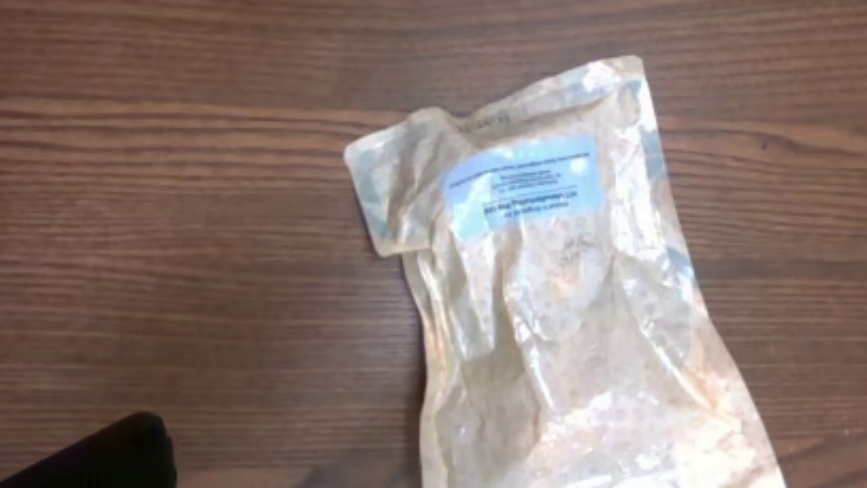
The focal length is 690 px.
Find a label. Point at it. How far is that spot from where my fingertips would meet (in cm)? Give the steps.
Where the fingertips would meet: at (518, 453), depth: about 9.5 cm
Label: at (525, 182), depth: about 30.6 cm
Forward = object depth - fingertip depth = 30.6 - 9.5 = 21.1 cm
Right of the fingertips: about 0.1 cm
Down from the fingertips: about -4.5 cm
Straight-line distance = sqrt(forward^2 + right^2 + down^2) = sqrt(21.1^2 + 0.1^2 + (-4.5)^2) = 21.6 cm
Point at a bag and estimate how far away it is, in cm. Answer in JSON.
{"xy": [603, 476], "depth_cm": 29.7}
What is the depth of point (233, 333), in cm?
30.7
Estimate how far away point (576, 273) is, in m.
0.313
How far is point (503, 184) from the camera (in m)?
0.303
